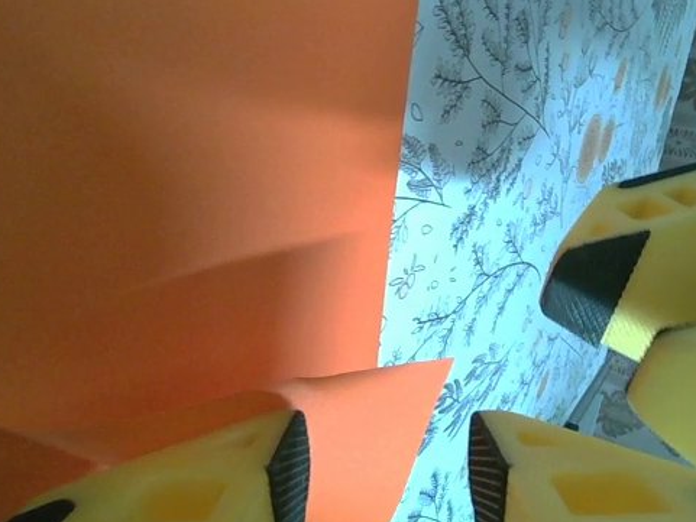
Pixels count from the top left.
So how far away from us is point (486,291) in this picture? about 22.4 cm
Quick sanity check: point (540,454) more than 3 cm out from the camera? Return a boolean. true
Which of point (34,373) or point (625,2) is the shorter distance from the camera? point (34,373)
Say which is more distant from the camera: point (313,368) or point (120,369). point (313,368)
